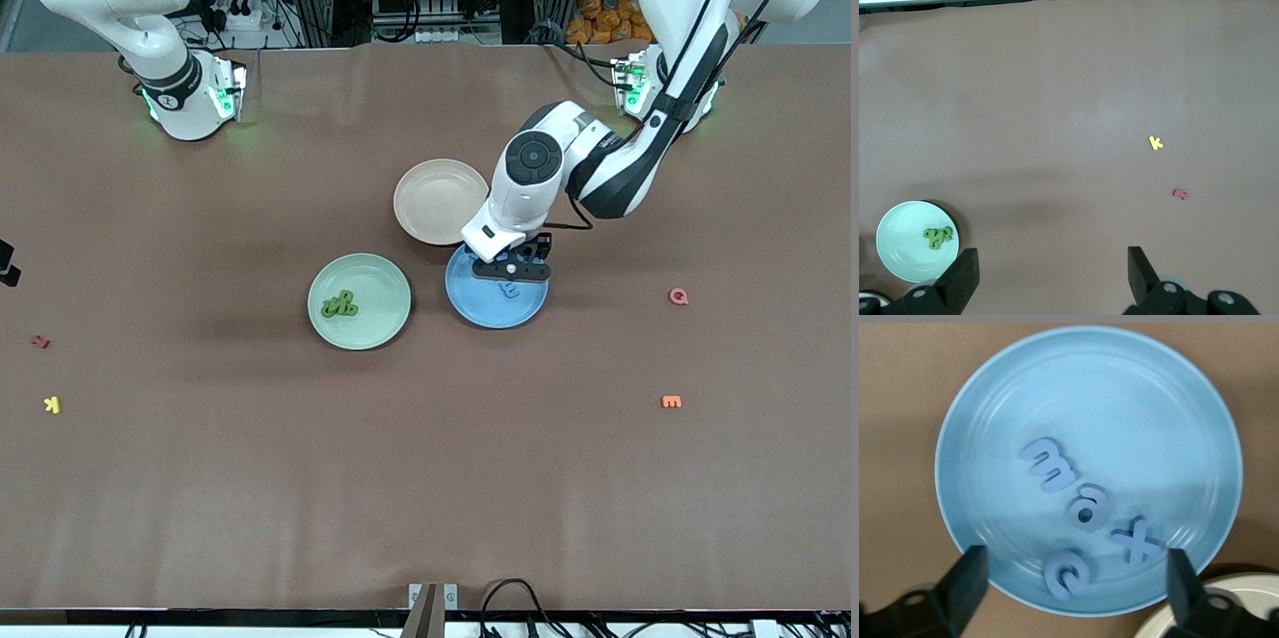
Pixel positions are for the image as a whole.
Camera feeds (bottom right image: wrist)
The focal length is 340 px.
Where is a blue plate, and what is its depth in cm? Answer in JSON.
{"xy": [991, 400], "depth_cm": 21.8}
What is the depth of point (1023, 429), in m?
0.231
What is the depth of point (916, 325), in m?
0.220
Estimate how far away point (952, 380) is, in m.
0.228
